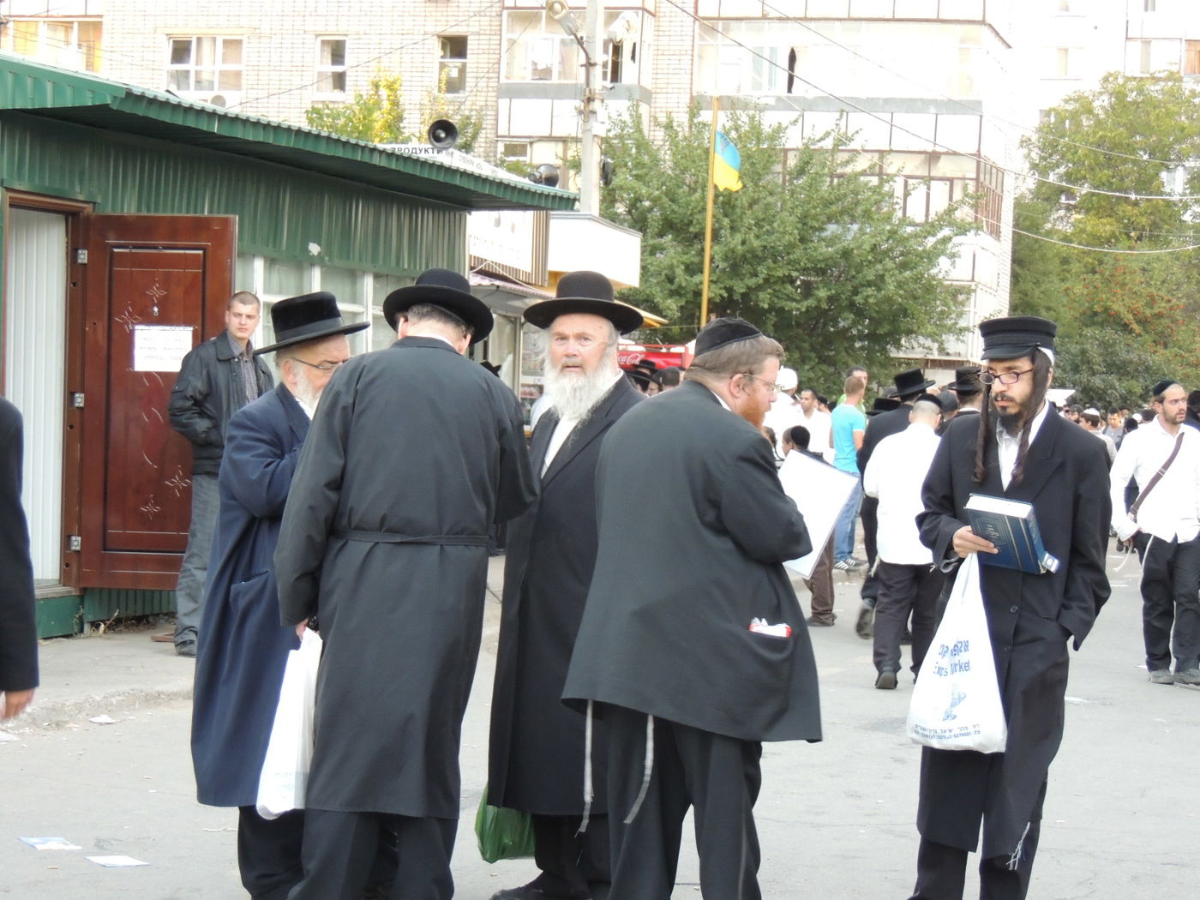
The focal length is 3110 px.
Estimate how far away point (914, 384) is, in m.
20.530
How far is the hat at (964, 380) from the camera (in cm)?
2050.0
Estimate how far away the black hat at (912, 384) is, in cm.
2060.0
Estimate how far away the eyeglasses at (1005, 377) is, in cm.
847.3
